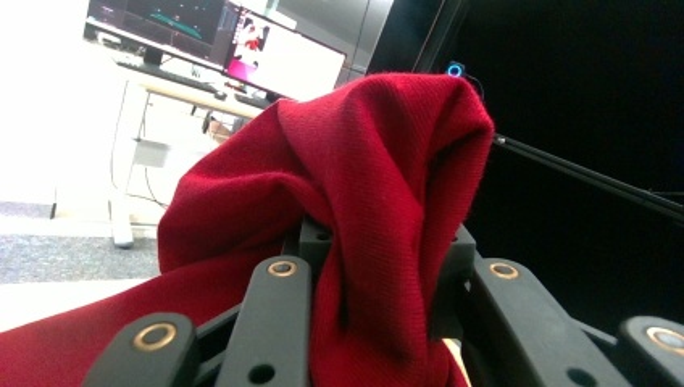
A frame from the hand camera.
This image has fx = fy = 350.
Q1. Which one is more in the foreground, the spot at pixel <99, 195> or the spot at pixel <568, 26>?
A1. spot at pixel <568, 26>

Q2. What's the depth to the spot at pixel <510, 102>, in feet? Digits only.
A2. 4.6

Q3. camera to the spot at pixel <57, 86> distance pls
Answer in feet. Digits only.
A3. 5.0

Q4. What's the camera depth reading for the spot at pixel <539, 239>, in feet? Digits only.
A4. 4.1

Q5. Distance of the spot at pixel <239, 26> from the lens, in feet? Digits only.
A5. 5.8

